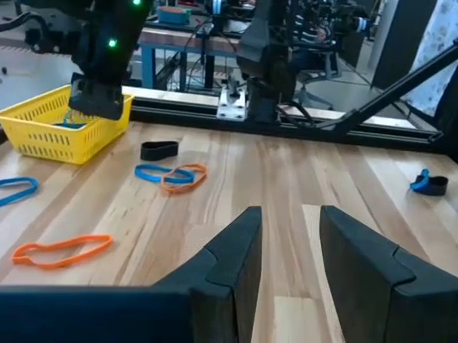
Q1. Exercise: find the lateral displacement from the fingertips to the yellow basket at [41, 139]. (in m)
A1. left by 0.288

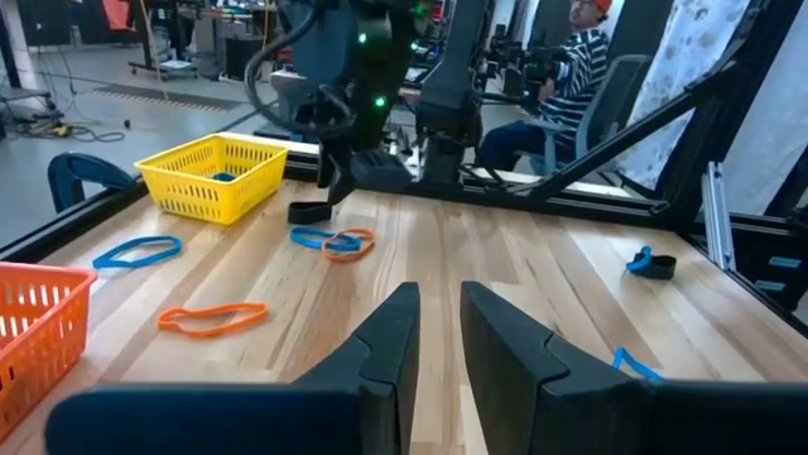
Q2. Exercise: find the lateral displacement from the fingertips to the orange basket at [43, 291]. (in m)
A2. left by 0.243

